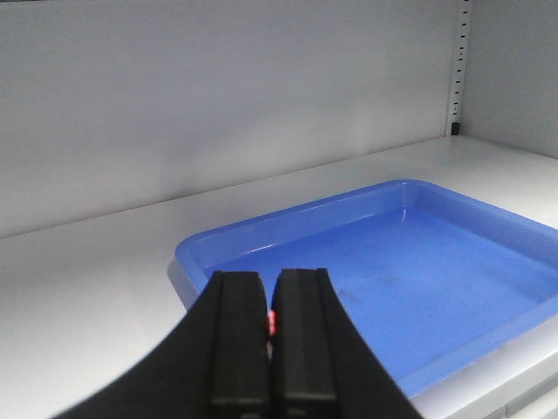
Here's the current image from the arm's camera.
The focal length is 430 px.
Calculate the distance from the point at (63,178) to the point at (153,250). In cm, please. 16.7 centimeters
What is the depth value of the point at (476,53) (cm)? 76.2 centimeters
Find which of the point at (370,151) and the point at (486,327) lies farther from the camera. the point at (370,151)
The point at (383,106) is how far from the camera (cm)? 74.4 centimeters
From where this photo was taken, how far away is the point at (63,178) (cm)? 54.4 centimeters
